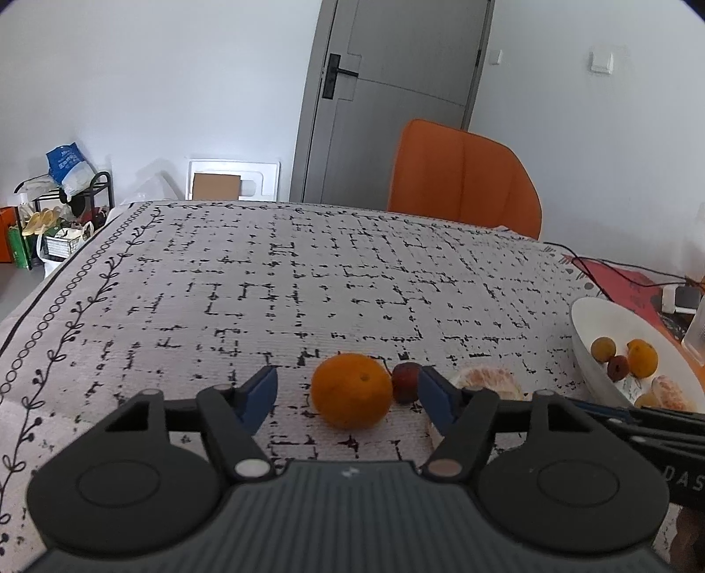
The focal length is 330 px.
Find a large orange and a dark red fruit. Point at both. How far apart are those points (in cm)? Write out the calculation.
Large orange: pixel (351, 391), depth ≈ 15.6 cm
Dark red fruit: pixel (406, 381), depth ≈ 18.4 cm
Gap in the image plane ≈ 3.2 cm
Depth gap = 18.4 - 15.6 = 2.8 cm
Distance = sqrt(gap in the image plane^2 + depth gap^2) = sqrt(3.2^2 + 2.8^2) = 4.3 cm
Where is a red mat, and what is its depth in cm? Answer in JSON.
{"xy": [626, 287], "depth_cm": 49.5}
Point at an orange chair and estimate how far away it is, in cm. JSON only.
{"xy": [463, 176], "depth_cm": 76.1}
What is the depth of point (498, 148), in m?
0.770
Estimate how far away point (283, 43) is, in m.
1.171
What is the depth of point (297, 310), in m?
0.243
